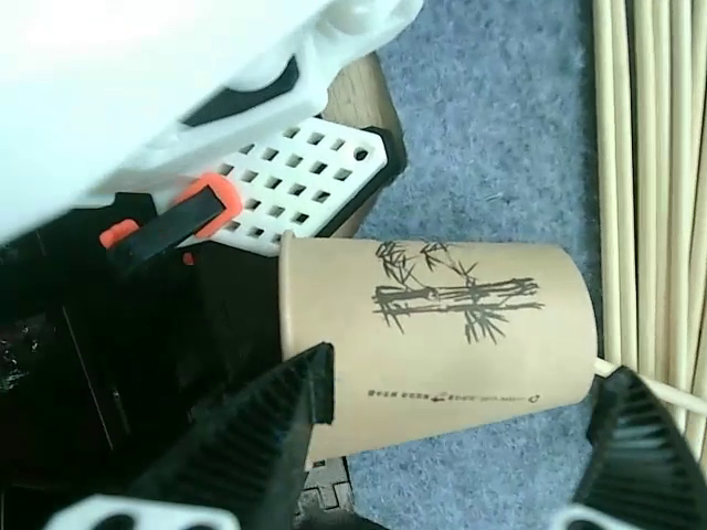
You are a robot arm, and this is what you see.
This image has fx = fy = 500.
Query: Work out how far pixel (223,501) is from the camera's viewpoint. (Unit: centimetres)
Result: ~8.0 cm
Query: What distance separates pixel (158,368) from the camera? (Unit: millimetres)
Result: ~203 mm
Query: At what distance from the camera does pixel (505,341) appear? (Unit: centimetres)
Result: ~14.2 cm
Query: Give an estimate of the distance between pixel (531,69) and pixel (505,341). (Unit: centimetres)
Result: ~10.5 cm
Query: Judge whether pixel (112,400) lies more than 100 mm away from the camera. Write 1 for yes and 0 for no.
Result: 1
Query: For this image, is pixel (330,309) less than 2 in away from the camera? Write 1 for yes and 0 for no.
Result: 0
